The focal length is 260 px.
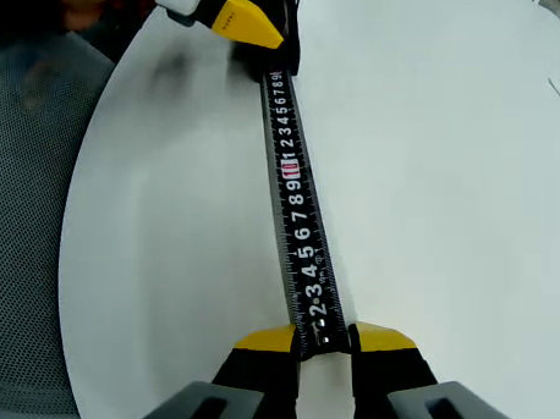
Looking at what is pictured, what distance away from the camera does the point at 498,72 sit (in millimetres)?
179

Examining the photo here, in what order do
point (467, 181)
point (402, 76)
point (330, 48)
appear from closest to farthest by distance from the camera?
point (467, 181), point (402, 76), point (330, 48)

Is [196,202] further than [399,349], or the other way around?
[196,202]

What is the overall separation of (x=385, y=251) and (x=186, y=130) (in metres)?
0.170

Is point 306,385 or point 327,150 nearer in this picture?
point 306,385

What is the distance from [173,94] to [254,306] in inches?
7.84

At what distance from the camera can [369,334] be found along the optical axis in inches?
3.60

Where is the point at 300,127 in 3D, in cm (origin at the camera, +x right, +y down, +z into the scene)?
(1.2, -5.2, 15.8)

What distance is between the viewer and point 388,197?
0.147 metres

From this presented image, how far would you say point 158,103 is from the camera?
0.214 meters

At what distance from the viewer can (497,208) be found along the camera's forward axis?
0.131 meters

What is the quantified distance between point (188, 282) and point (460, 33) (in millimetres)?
388

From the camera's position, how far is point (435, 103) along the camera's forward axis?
16.9cm

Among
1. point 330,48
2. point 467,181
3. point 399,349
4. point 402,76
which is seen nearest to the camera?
point 399,349

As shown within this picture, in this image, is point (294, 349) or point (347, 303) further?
point (347, 303)

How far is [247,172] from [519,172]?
20.8 cm

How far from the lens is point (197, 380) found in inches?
4.85

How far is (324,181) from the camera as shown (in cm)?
15.7

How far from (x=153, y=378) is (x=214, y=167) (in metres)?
0.149

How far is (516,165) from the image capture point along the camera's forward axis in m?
0.139

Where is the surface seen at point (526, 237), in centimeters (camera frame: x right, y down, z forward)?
(16.9, 2.2, 11.9)

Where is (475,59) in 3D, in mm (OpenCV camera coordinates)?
(208, -168, 189)

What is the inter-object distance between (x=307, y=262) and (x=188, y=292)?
7.6 cm
